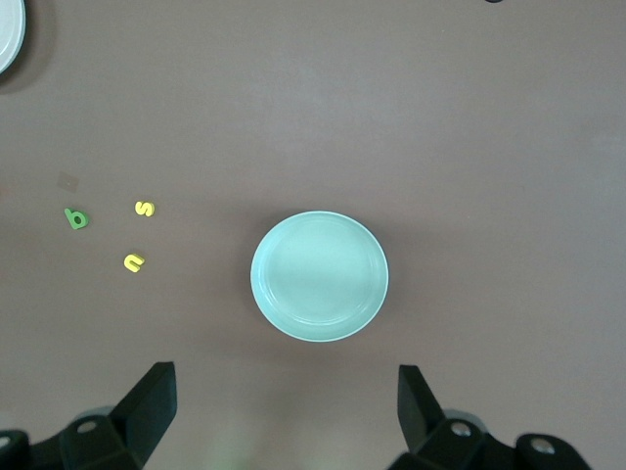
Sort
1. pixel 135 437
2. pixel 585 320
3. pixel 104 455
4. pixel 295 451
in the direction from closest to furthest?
pixel 104 455 < pixel 135 437 < pixel 585 320 < pixel 295 451

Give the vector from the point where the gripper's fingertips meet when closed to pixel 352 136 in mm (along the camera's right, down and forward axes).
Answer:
(62, -199, 363)

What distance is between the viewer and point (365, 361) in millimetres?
601

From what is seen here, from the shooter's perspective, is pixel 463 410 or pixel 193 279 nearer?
pixel 193 279

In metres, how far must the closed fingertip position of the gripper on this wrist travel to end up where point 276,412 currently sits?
0.52

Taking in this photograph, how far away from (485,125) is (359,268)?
26.7 cm

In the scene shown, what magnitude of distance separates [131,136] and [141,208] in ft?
0.33

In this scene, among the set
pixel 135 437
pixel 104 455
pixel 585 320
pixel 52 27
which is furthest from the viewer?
pixel 585 320

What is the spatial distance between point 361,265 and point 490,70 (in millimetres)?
319

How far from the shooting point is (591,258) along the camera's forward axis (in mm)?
559

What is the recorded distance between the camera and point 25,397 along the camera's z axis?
628 mm

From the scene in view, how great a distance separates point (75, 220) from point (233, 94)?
0.30m

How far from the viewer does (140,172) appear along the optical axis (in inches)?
21.39

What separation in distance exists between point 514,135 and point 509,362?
350 mm

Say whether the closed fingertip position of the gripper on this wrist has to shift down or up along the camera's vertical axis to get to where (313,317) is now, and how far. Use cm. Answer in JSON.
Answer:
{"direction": "down", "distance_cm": 6.5}

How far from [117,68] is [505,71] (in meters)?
0.53

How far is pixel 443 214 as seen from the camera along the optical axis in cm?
54.8

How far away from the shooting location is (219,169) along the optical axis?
0.54 metres

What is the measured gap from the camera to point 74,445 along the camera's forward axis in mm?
99

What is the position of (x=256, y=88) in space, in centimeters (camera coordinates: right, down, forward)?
(-8.0, -20.2, 51.5)

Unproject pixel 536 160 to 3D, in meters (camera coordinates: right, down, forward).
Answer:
(0.311, -0.108, 0.529)

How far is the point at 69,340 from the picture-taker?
1.979ft

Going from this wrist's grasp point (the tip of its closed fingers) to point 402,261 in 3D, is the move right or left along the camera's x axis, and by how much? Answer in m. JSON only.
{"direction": "right", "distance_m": 0.140}

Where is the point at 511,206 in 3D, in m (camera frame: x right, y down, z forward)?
(0.282, -0.044, 0.543)

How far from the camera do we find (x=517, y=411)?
24.21 inches
